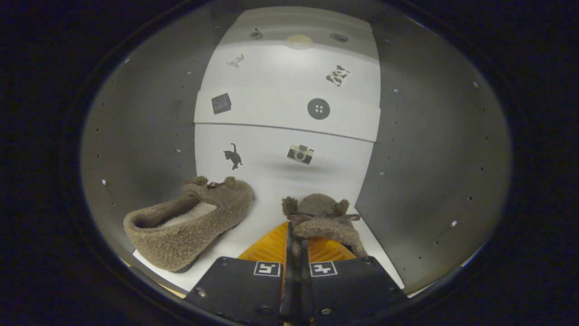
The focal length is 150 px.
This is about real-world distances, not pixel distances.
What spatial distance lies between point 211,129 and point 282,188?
181 mm

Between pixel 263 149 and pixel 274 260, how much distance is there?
0.653ft

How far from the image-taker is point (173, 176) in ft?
0.601

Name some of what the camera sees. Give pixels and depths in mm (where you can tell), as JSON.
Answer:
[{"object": "cat", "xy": [233, 156], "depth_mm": 246}, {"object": "fuzzy brown shoe", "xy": [190, 224]}, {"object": "white back panels", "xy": [289, 113], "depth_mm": 216}, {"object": "open shoe cabinet", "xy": [149, 136]}]

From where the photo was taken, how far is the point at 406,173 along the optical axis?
15.0 cm

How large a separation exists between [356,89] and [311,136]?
0.130 meters

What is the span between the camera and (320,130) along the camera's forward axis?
0.226 meters

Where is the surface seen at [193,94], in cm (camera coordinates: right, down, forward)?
(-18.0, -14.3, 18.4)

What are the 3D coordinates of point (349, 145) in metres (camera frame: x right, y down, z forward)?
(0.097, -0.038, 0.237)

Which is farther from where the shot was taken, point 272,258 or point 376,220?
point 376,220

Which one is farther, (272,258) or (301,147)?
(301,147)

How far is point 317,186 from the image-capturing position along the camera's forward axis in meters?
0.265

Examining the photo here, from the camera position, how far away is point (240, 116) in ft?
0.703

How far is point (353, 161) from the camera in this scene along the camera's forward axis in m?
0.250

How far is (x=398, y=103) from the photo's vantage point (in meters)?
0.163

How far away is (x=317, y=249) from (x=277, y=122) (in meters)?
0.201

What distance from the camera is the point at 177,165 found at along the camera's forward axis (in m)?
0.192

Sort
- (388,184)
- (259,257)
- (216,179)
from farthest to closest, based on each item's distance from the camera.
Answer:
(216,179)
(388,184)
(259,257)
